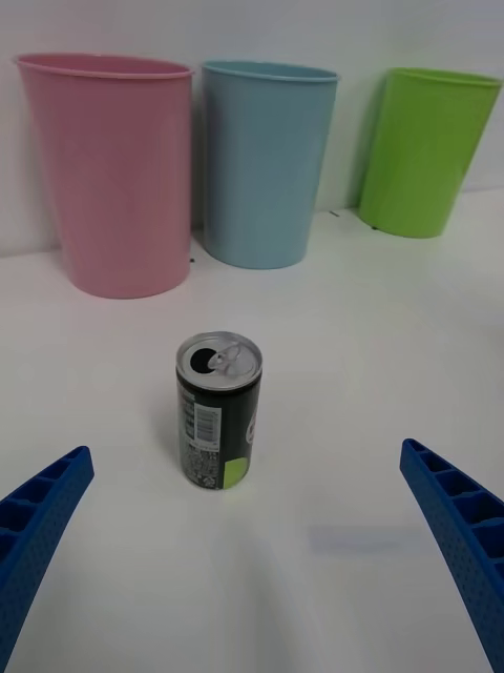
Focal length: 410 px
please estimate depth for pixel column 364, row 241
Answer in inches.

25.7 in

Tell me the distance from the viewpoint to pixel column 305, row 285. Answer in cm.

52.7 cm

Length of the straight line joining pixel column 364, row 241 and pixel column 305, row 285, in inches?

7.4 in

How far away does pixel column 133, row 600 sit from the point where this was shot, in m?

0.234 m

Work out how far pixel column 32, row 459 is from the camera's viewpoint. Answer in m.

0.300 m

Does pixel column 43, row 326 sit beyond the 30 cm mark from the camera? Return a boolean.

True

